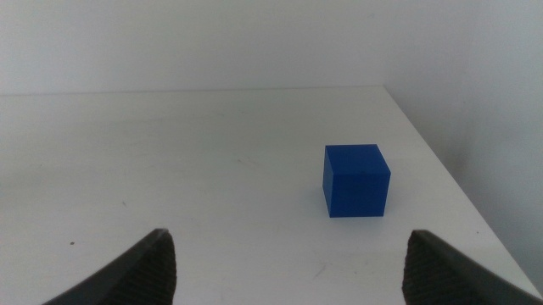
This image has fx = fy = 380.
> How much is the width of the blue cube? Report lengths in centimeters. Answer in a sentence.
It measures about 6.5 cm.
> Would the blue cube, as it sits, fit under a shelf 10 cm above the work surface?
yes
